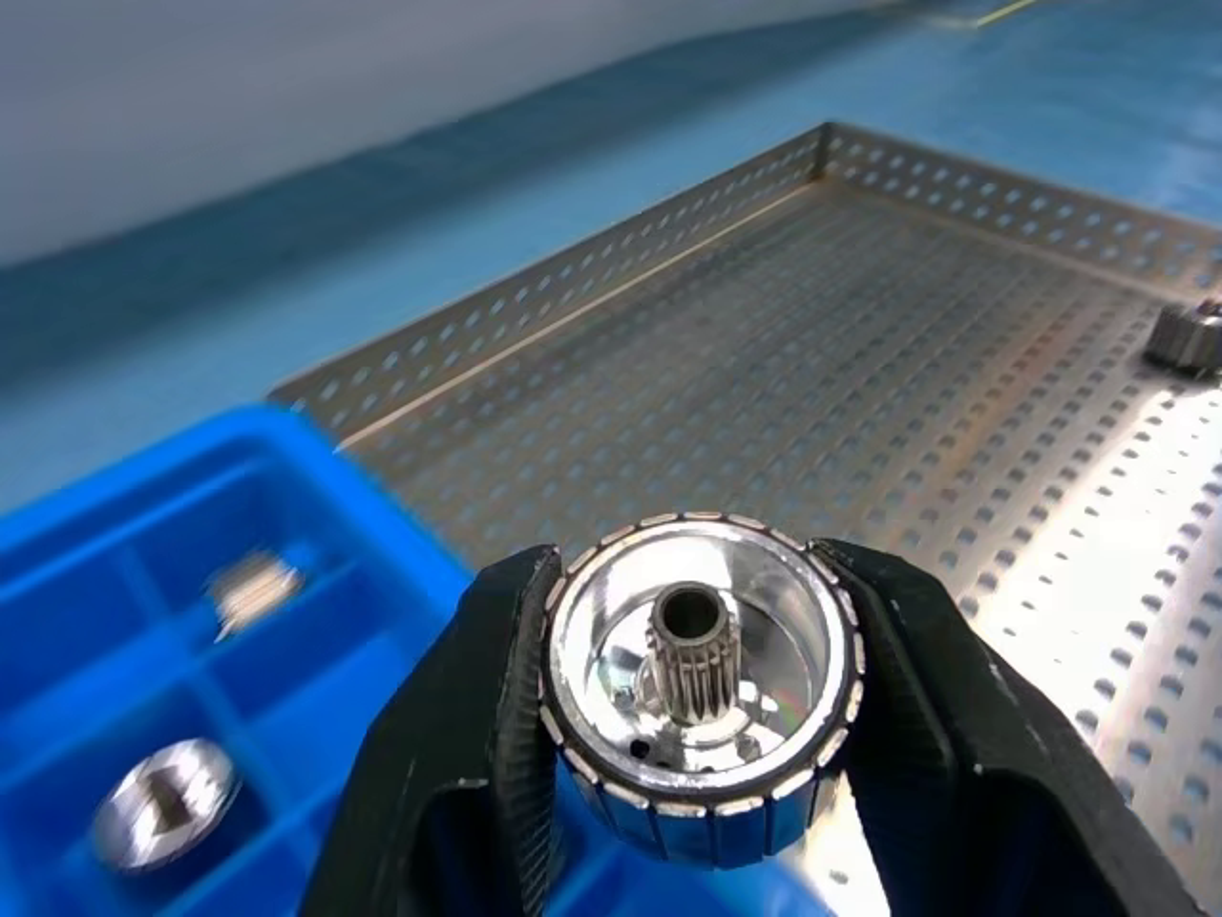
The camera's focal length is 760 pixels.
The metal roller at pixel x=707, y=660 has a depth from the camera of 0.078 m.
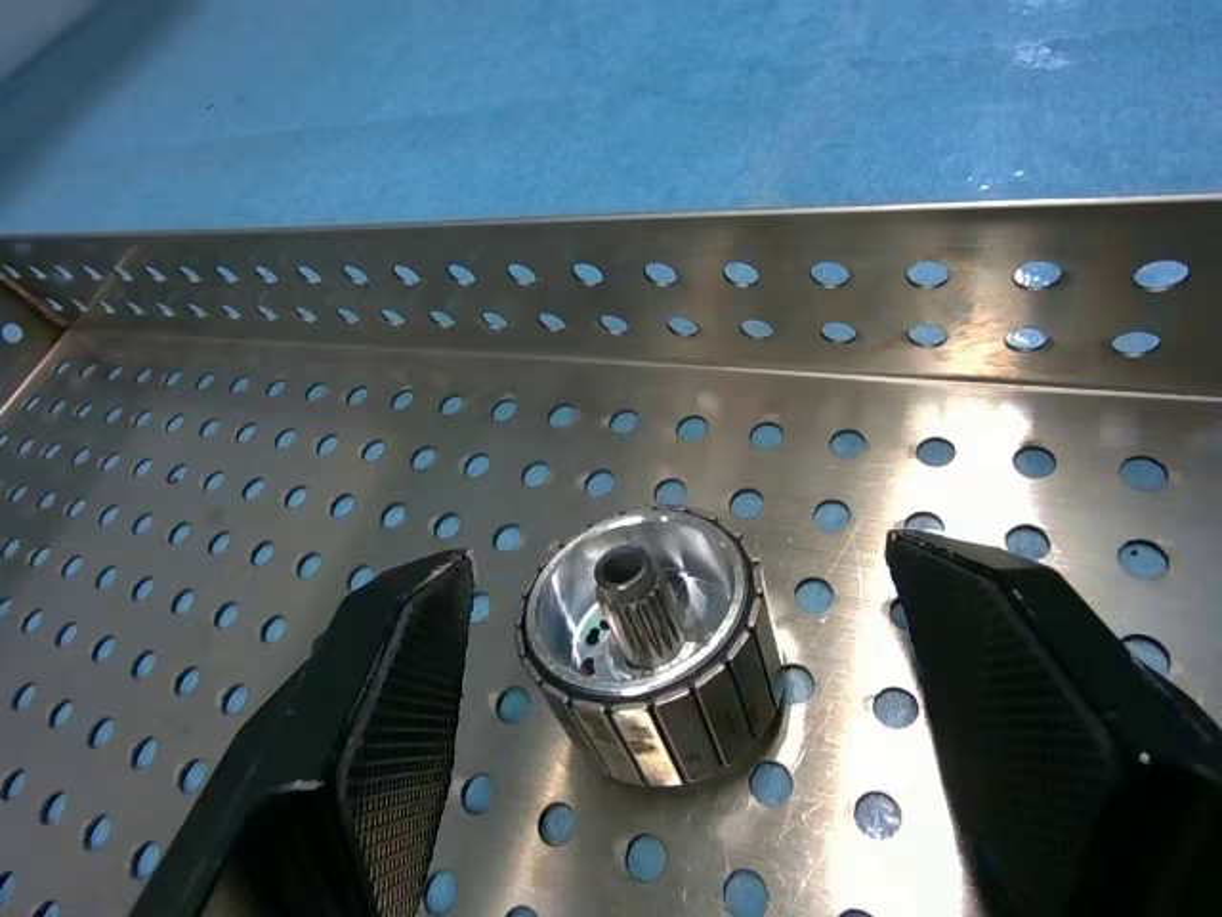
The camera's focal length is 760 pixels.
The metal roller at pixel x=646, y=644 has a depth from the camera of 0.100 m.
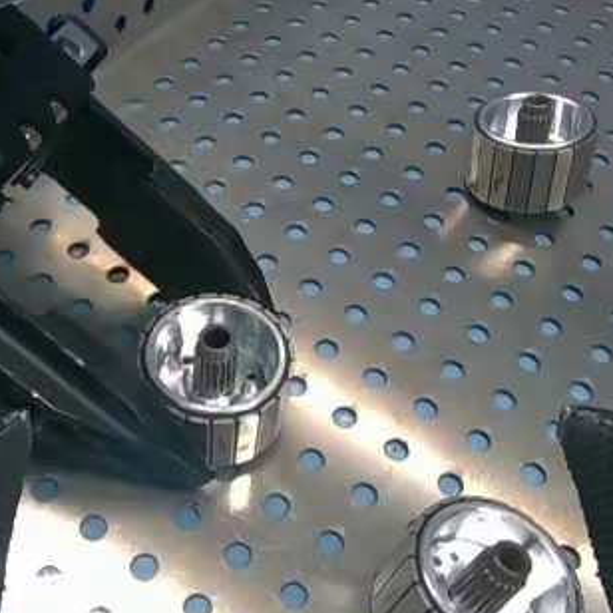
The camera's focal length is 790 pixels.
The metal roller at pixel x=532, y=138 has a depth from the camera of 0.241 m.
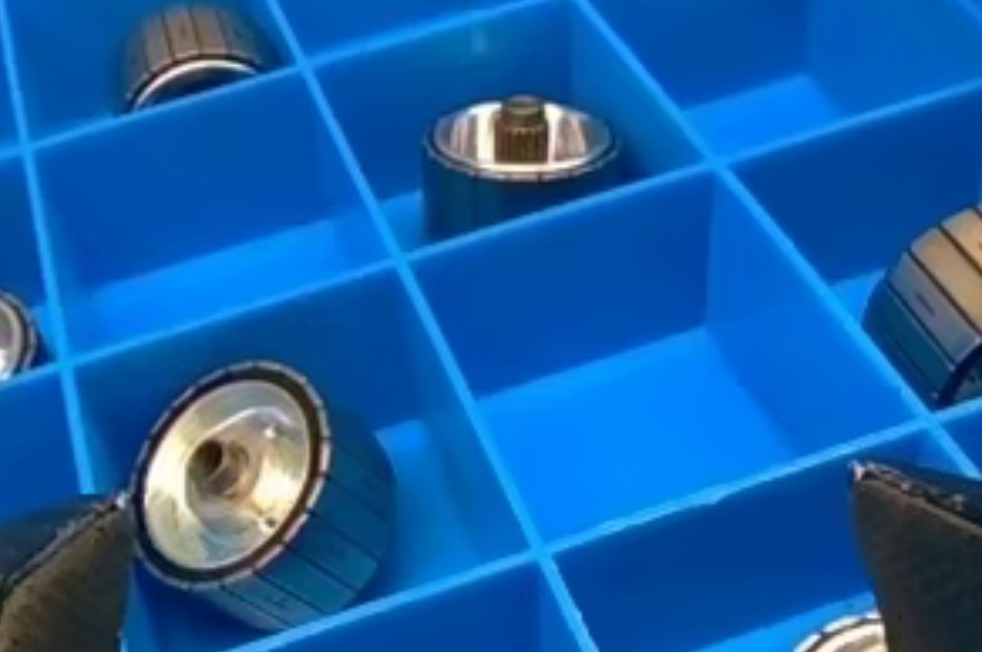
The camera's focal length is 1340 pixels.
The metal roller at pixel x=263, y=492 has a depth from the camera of 0.191 m.
